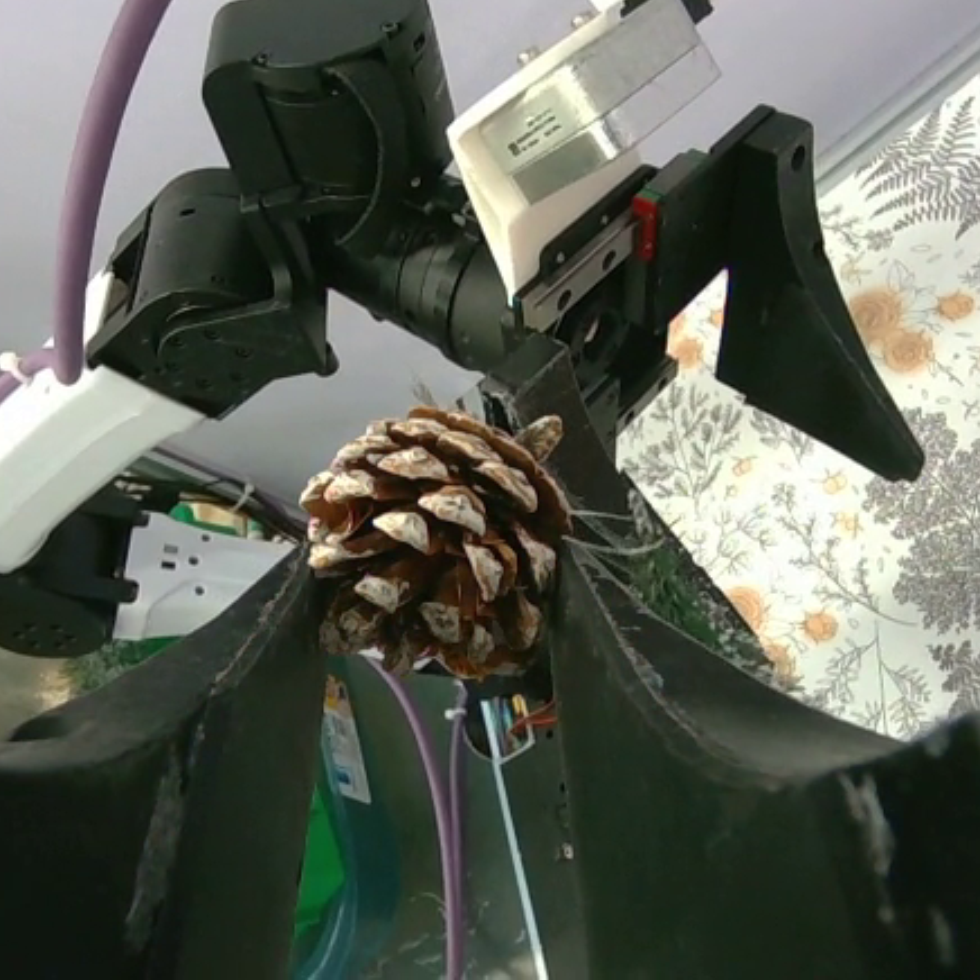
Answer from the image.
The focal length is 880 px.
Planning a pinch grasp: is the brown pinecone @ <439, 513> narrower than the 0.82 inches finger gap? (Y/N)

N

Can you tell how far the brown pinecone @ <439, 513> is from the camera in inches? A rough figure will do. Digits only.

5

